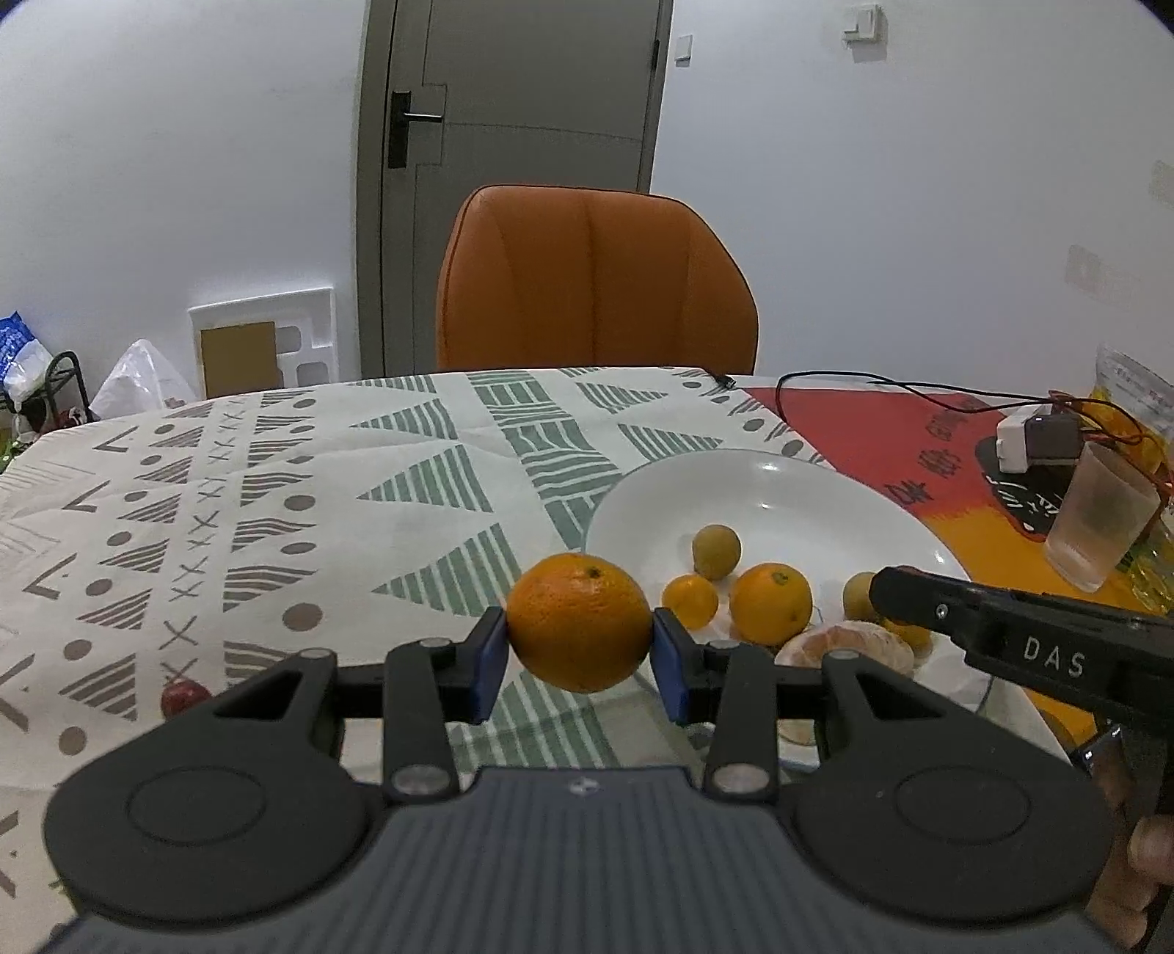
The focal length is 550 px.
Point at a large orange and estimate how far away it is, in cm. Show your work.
Pixel: (577, 614)
Endpoints: (512, 589), (644, 655)
Span in the image = sqrt((644 - 512)**2 + (655 - 589)**2) = 148 px
Physical span ~ 3.9 cm
Depth = focal length * physical span / span in the image = 550 * 3.9 / 148 = 14.5 cm
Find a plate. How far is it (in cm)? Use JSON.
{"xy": [800, 514], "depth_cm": 30.4}
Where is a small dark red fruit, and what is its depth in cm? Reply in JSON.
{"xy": [181, 693], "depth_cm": 15.9}
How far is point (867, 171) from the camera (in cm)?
79.3
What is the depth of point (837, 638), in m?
0.22
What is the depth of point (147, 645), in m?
0.18
